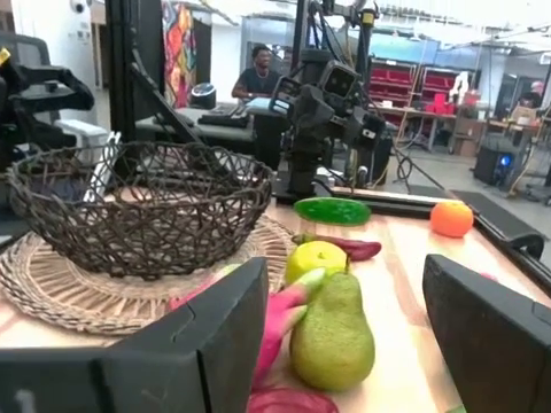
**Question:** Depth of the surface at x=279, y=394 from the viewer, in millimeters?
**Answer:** 270 mm.

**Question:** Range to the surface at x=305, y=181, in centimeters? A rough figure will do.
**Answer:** 76 cm.

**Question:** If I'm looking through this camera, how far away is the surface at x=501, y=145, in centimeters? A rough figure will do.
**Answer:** 487 cm.

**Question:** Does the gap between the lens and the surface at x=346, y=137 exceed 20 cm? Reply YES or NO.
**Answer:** YES.

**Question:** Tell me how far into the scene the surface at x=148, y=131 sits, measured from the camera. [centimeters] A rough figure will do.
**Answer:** 80 cm.

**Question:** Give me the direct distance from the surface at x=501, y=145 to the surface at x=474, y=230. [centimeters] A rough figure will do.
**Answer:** 501 cm.

